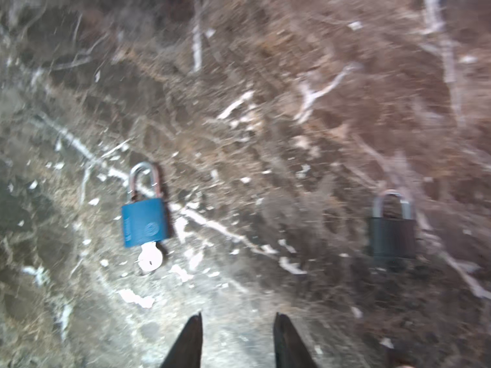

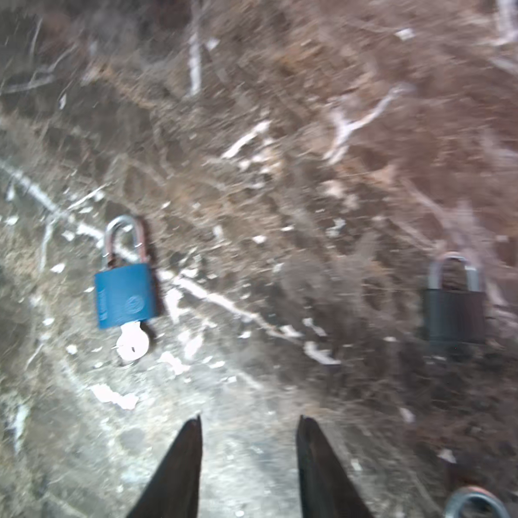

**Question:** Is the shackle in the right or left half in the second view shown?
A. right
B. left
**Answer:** A

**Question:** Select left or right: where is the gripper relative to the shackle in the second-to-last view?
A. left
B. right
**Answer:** A

